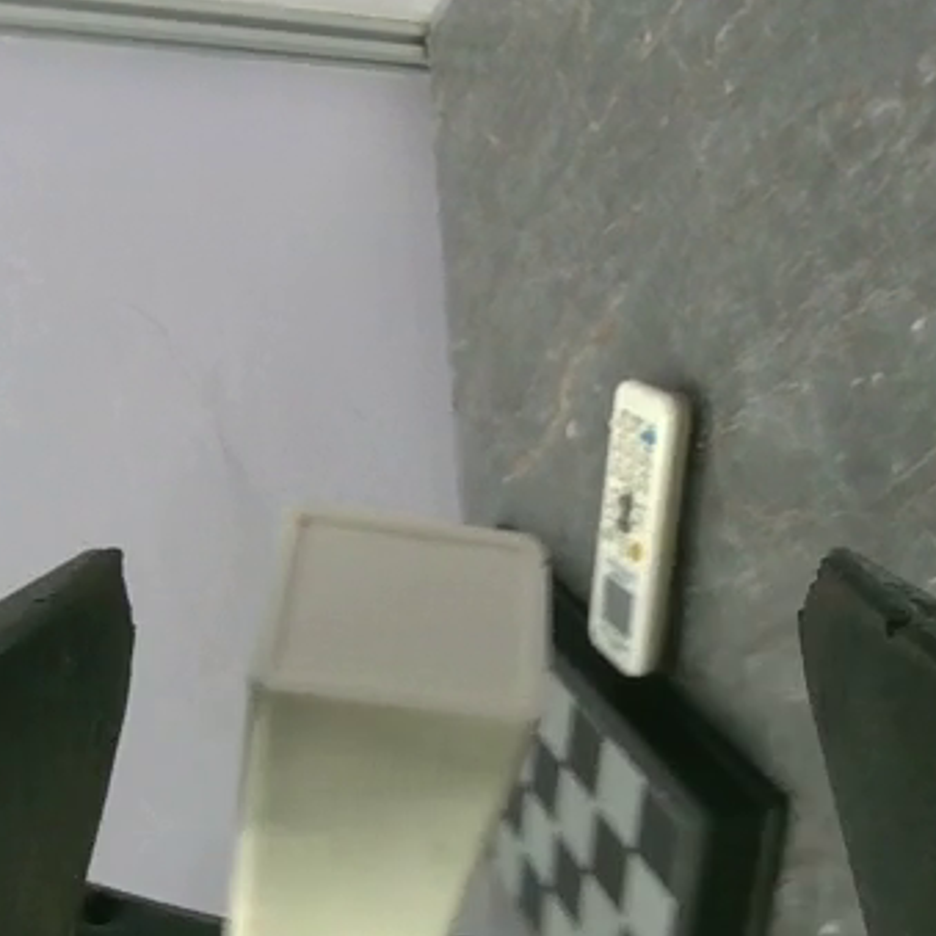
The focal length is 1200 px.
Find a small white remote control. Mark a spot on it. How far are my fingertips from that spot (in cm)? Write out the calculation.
Where the fingertips would meet: pixel (467, 572), depth ≈ 15.0 cm
Small white remote control: pixel (652, 418), depth ≈ 52.0 cm
Forward = object depth - fingertip depth = 52.0 - 15.0 = 37.0 cm
Right of the fingertips ≈ 7.7 cm
Down from the fingertips ≈ -2.5 cm
Straight-line distance = sqrt(forward^2 + right^2 + down^2) = sqrt(37.0^2 + 7.7^2 + (-2.5)^2) = 37.9 cm
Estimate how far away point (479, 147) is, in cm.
77.1
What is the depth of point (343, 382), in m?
0.883
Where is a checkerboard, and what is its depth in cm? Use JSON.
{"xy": [644, 818], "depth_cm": 50.1}
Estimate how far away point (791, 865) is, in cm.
46.7
